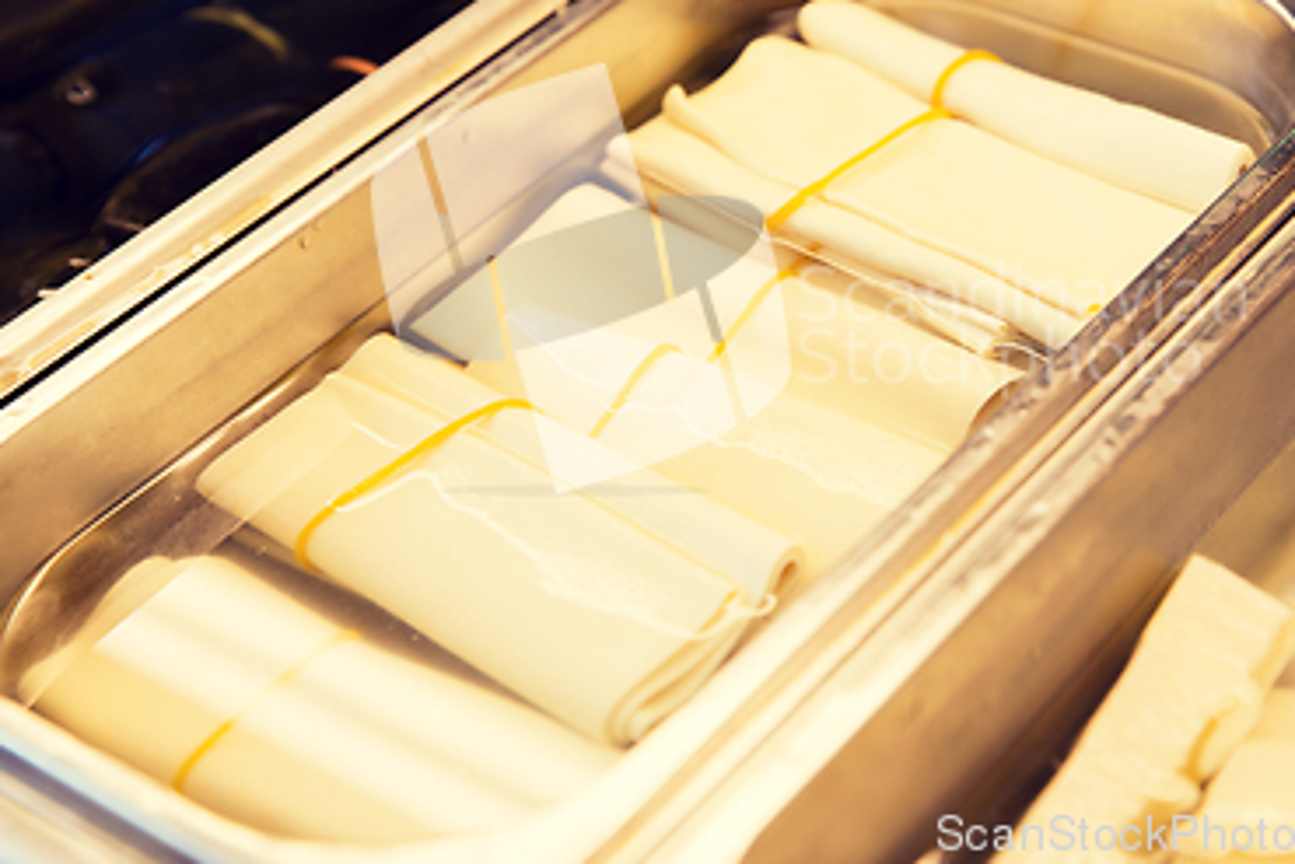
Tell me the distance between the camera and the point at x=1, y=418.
Depth: 60.0 centimetres.

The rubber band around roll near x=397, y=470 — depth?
Approximately 61.3 centimetres.

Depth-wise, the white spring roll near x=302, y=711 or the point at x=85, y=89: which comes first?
Should be the white spring roll near x=302, y=711.

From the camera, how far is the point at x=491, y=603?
I'd say 58.2 centimetres.

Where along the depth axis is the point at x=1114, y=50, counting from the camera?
Somewhere near 76.7 centimetres.

